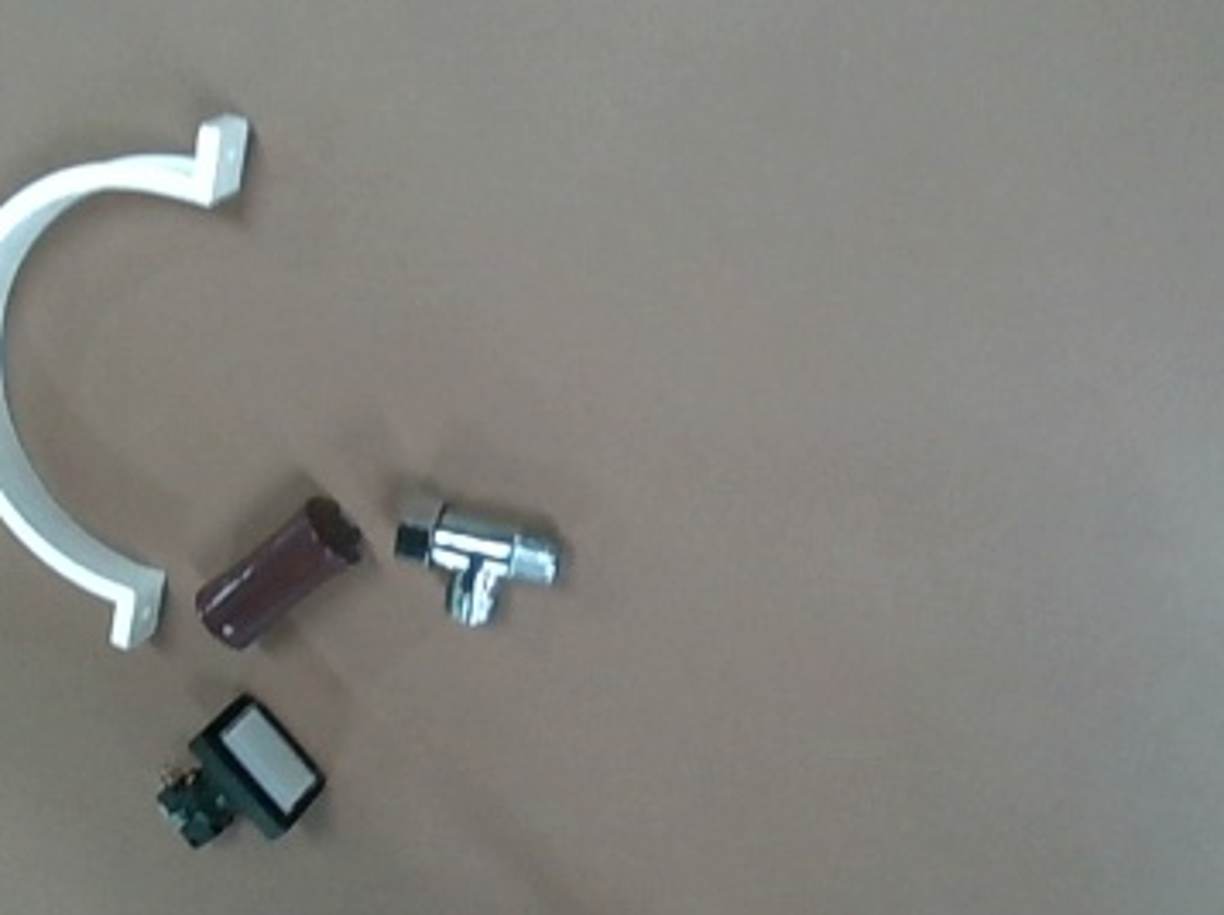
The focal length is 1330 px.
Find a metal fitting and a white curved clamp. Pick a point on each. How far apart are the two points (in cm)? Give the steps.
Metal fitting: at (485, 553), depth ~ 47.2 cm
White curved clamp: at (210, 176), depth ~ 44.1 cm
Difference across the image ~ 15.4 cm
Depth difference = 47.2 - 44.1 = 3.1 cm
Distance = sqrt(difference across the image**2 + depth difference**2) = sqrt(15.4**2 + 3.1**2) = 15.7 cm
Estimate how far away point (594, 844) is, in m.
0.524
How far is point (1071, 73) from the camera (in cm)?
40.9
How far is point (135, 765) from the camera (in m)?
0.551
